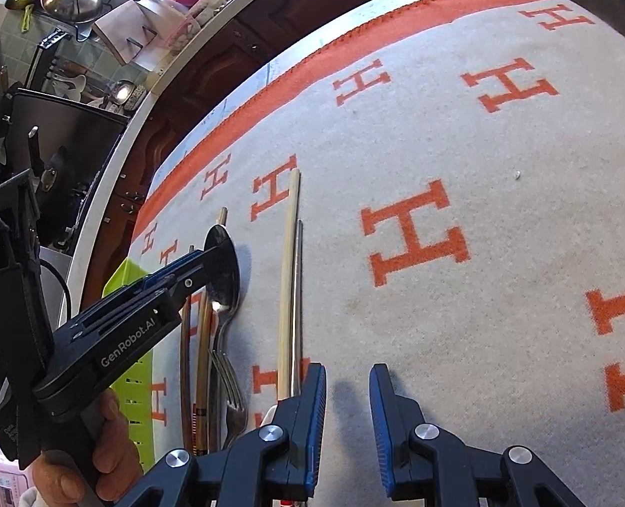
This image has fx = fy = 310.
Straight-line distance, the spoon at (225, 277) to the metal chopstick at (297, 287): 6.1 cm.
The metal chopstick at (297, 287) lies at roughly 16.9 cm from the camera.
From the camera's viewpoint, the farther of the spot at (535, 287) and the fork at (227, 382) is the fork at (227, 382).
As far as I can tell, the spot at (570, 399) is 6.9 cm from the camera.
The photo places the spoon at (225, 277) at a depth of 20.3 cm.
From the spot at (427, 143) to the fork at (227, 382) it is 18.5 cm.
